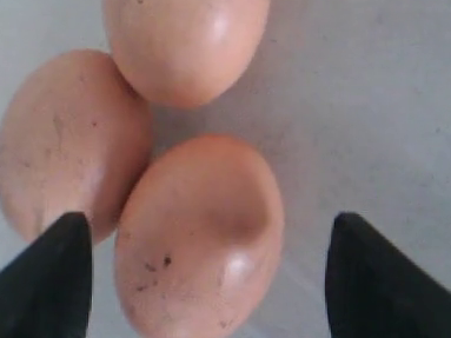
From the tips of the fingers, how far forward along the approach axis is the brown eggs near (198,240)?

11mm

